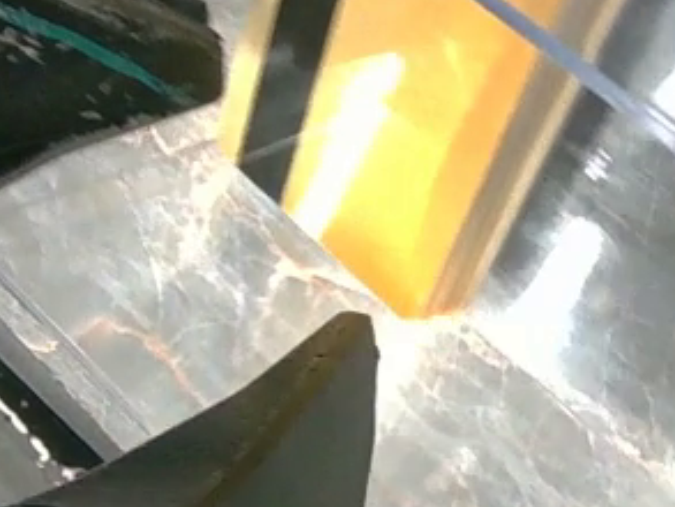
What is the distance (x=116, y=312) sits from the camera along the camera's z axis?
0.921ft

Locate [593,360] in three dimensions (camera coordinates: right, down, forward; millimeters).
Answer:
(47, 20, 178)

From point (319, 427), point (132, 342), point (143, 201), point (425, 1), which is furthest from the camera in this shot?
point (132, 342)

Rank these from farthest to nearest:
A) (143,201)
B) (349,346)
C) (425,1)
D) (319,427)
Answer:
(143,201) > (425,1) > (349,346) > (319,427)

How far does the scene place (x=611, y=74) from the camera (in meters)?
0.151

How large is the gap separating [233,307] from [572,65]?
0.117 m

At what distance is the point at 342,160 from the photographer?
0.199m

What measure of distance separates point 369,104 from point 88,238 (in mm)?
113

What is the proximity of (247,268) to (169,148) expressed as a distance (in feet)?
0.105

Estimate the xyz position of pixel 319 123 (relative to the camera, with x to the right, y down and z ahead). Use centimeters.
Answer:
(-0.3, -2.6, 19.9)

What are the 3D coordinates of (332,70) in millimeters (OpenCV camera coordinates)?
(0, -35, 190)

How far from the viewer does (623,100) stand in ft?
0.496

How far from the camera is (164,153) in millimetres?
237

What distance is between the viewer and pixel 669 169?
0.151 meters

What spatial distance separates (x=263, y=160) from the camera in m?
0.215

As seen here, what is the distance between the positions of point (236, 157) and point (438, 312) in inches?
2.22

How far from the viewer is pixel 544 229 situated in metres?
0.173

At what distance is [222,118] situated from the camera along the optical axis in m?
0.218

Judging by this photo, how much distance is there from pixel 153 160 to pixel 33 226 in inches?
2.51

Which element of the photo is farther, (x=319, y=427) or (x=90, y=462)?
(x=90, y=462)

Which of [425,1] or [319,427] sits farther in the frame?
[425,1]

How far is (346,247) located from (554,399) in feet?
0.174

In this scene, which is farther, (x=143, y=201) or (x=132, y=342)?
(x=132, y=342)
